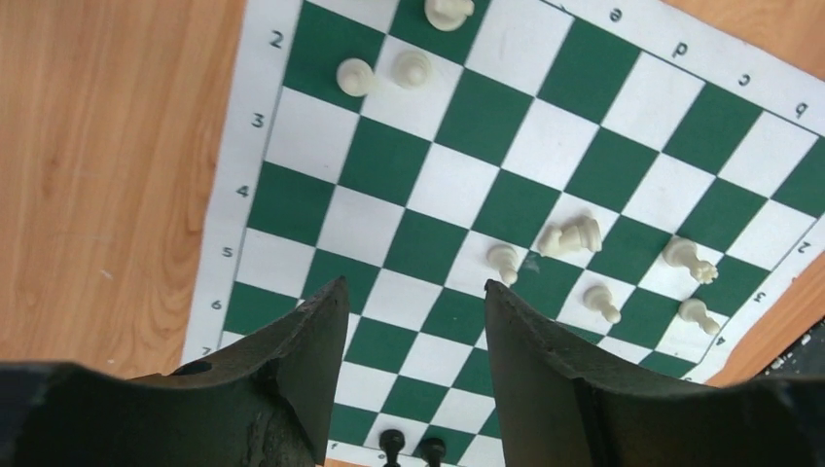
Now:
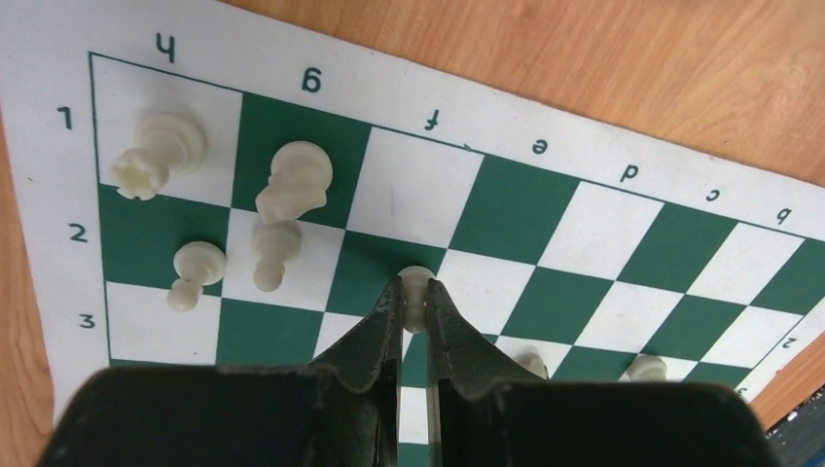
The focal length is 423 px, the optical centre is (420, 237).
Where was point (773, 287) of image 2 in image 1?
[791, 183]
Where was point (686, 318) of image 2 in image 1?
[716, 203]
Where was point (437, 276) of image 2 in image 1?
[523, 121]
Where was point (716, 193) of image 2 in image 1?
[747, 78]
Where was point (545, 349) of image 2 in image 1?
[597, 214]
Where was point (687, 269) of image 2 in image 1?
[720, 150]
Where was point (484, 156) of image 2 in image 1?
[574, 18]
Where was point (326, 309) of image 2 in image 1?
[434, 140]
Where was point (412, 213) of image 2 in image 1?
[514, 60]
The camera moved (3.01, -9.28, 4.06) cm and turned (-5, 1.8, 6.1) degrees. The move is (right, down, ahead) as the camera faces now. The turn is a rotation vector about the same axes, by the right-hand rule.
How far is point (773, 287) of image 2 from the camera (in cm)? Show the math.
In image 1: (791, 183)
Lens distortion: small
Corrected for the turn = (791, 183) rotated by (5, -1.8, -6.1) degrees = (765, 109)
Shift in y = 109 - 287 = -178 px
Pixels from centre = 109 - 237 = -128 px
Depth = (focal length · move down - pixels from centre · move ahead) / shift = (423 · (-9.28) - (-128) · 4.06) / (-178) = (-3925.44 - (-519.68)) / (-178) = -3405.76 / (-178) = 19.1 cm
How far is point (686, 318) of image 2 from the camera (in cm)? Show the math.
In image 1: (716, 203)
Lens distortion: small
Corrected for the turn = (716, 203) rotated by (5, -1.8, -6.1) degrees = (693, 136)
Shift in y = 136 - 318 = -182 px
Pixels from centre = 136 - 237 = -101 px
Depth = (focal length · move down - pixels from centre · move ahead) / shift = (423 · (-9.28) - (-101) · 4.06) / (-182) = (-3925.44 - (-410.06)) / (-182) = -3515.38 / (-182) = 19.3 cm
